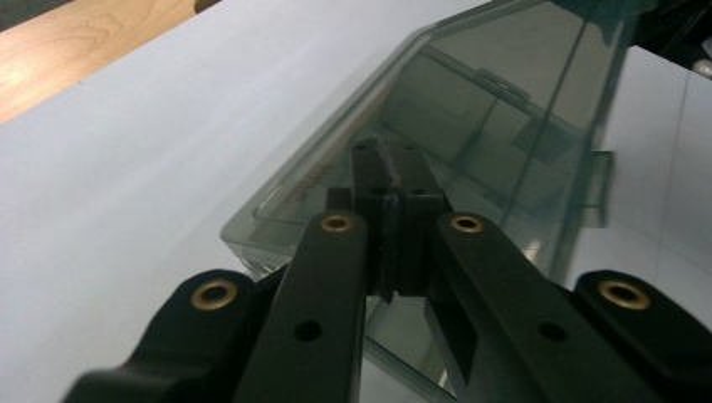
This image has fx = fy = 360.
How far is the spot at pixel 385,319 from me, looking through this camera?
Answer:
It's roughly 20 cm from the lens.
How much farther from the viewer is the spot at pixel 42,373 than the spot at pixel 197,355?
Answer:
About 11 cm.
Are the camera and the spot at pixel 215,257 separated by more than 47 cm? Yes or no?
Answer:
No
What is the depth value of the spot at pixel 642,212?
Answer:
27 cm.
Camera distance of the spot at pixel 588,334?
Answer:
I'd estimate 5 cm.
